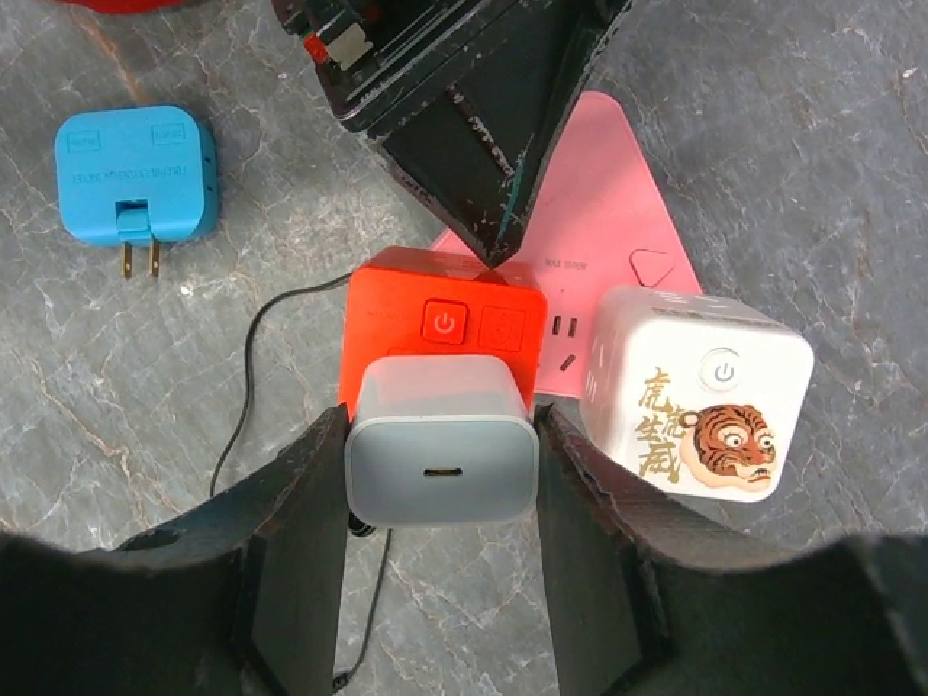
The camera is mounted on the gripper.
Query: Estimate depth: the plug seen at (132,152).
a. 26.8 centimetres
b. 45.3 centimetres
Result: a.
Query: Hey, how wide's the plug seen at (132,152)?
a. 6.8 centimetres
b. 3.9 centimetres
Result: a.
